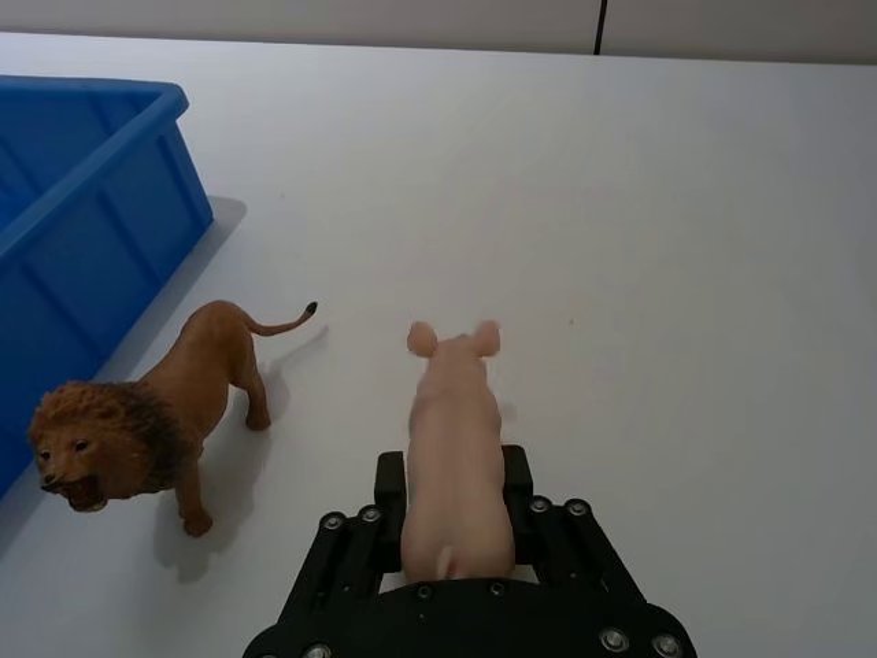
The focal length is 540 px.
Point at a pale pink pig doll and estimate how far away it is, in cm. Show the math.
Pixel: (451, 439)
Edge pixels: (407, 452), (500, 447)
Apparent span = sqrt((500 - 407)^2 + (452 - 447)^2) = 93 px
Real span: about 2.8 cm
Distance = focal length * real span / apparent span = 540 * 2.8 / 93 = 16.3 cm
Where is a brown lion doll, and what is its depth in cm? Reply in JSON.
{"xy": [155, 409], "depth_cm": 15.1}
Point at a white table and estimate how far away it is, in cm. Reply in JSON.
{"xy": [685, 247], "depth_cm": 27.4}
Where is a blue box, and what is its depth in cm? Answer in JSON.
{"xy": [82, 206], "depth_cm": 21.4}
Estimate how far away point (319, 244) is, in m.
0.291
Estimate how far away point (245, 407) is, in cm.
22.2
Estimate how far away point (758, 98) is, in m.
0.369
